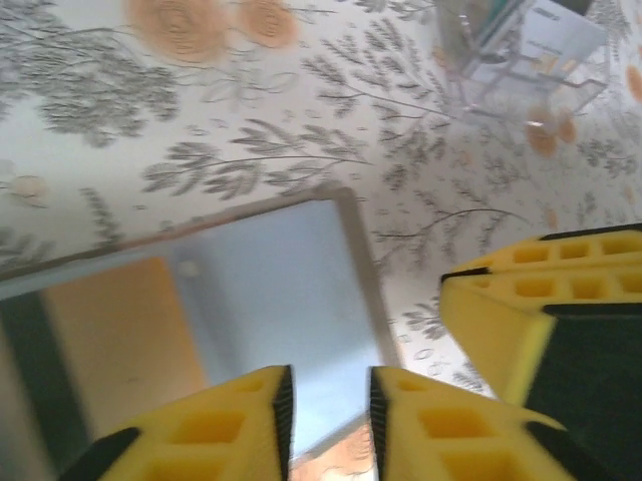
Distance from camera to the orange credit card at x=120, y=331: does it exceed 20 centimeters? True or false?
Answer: False.
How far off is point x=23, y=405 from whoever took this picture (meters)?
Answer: 0.110 meters from the camera.
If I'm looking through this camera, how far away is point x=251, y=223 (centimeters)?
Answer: 16.4 centimeters from the camera.
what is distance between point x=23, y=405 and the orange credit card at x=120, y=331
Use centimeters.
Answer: ~3.1 centimeters
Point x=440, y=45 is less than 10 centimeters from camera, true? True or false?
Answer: False.
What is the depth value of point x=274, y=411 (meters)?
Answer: About 0.070 meters.
